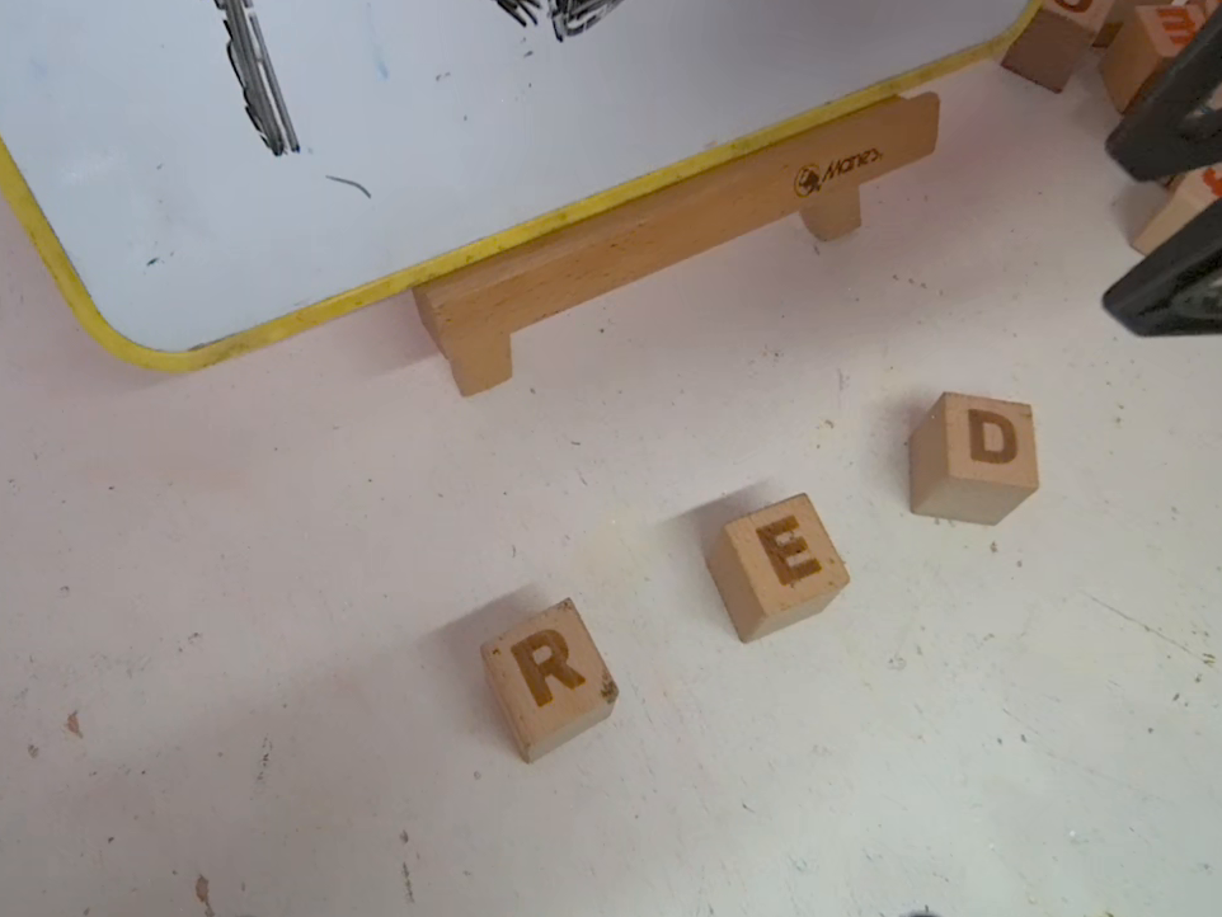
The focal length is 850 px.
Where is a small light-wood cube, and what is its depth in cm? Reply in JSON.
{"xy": [545, 672], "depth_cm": 23.6}
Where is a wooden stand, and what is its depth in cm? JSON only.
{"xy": [808, 174], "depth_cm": 28.3}
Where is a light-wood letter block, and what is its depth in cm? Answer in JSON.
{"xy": [969, 450], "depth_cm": 28.2}
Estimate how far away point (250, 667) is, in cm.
26.2
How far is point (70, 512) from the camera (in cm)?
27.9
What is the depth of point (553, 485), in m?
0.293
